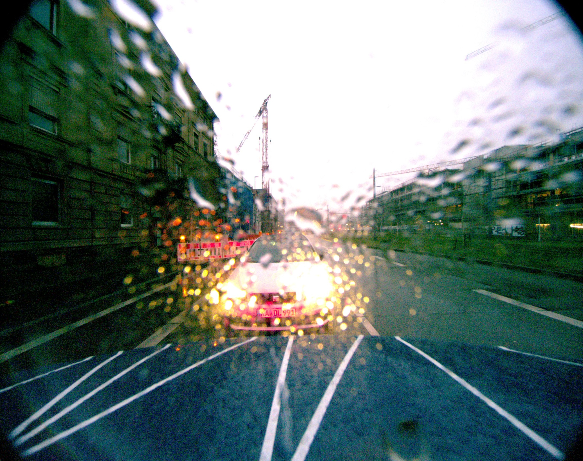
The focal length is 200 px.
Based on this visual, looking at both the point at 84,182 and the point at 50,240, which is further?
the point at 84,182

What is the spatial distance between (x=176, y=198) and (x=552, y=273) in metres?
19.5

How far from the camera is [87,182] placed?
30.7 feet

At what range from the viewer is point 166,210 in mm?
15326

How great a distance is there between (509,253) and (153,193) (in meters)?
22.5

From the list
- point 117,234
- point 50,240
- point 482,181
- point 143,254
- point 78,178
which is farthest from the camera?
point 482,181

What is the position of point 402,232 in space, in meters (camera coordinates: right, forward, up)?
(28.56, 53.44, 0.01)

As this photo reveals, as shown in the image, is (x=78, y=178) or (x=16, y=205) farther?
(x=78, y=178)

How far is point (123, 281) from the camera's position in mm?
7104

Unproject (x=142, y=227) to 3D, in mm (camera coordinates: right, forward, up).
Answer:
(-9251, 12603, 347)

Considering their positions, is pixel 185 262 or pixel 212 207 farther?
pixel 212 207

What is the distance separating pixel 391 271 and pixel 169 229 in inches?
607

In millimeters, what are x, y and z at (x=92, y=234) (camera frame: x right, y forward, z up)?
(-9335, 9536, -89)

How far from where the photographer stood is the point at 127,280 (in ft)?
23.8

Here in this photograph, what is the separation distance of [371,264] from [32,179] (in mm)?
13730

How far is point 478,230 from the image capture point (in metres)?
45.9

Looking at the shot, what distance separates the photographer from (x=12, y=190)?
687 cm

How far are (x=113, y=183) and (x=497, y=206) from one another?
2525 inches

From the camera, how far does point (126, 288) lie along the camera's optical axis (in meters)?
6.41

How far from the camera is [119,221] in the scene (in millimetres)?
11129

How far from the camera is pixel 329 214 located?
67396 millimetres

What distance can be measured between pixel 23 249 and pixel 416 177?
9238 cm

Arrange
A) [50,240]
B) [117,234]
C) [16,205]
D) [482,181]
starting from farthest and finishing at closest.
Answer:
[482,181]
[117,234]
[50,240]
[16,205]
